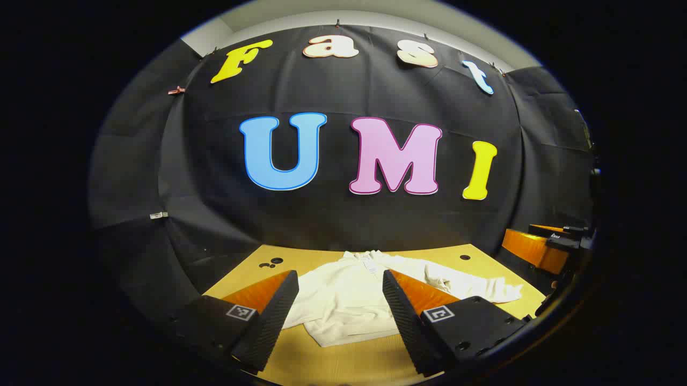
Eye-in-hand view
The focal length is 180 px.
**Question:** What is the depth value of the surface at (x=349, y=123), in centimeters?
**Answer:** I'd estimate 54.7cm.

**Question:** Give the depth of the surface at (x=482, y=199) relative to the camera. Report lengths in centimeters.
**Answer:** I'd say 62.2cm.

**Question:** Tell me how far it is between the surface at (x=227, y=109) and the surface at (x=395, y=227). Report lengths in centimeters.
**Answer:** Around 92.2cm.

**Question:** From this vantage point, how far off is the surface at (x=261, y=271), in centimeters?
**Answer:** Roughly 53.4cm from the viewpoint.

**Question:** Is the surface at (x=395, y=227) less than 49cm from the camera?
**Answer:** No.

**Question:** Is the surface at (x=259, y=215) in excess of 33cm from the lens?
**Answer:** Yes.

